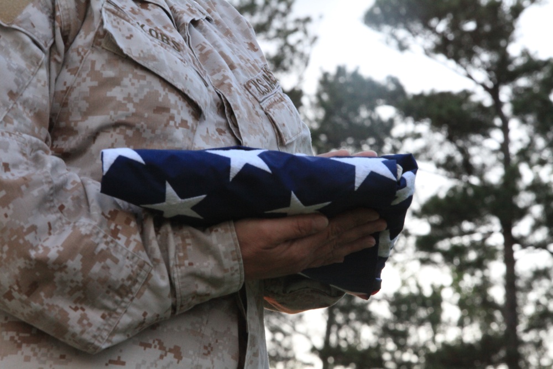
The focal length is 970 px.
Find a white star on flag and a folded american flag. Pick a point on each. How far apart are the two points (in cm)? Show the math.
White star on flag: pixel (242, 159), depth: about 129.8 cm
Folded american flag: pixel (269, 193), depth: about 129.8 cm
Offset in the image plane: about 5.8 cm
Depth offset = 129.8 - 129.8 = 0.0 cm
Total distance = sqrt(offset in the image plane^2 + depth offset^2) = sqrt(5.8^2 + 0.0^2) = 5.8 cm
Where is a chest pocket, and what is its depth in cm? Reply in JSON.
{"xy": [276, 105], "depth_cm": 163.4}
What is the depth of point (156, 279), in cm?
126.0
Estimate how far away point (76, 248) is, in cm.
122.9
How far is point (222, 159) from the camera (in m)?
1.294
